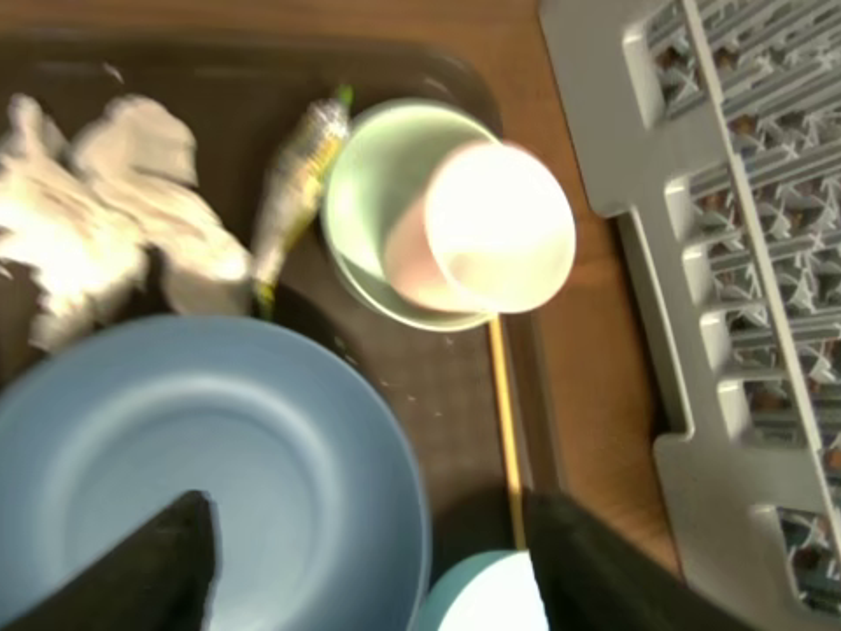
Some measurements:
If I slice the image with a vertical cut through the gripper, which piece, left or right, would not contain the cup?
left
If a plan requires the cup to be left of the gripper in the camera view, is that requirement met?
no
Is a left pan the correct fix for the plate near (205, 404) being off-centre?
yes
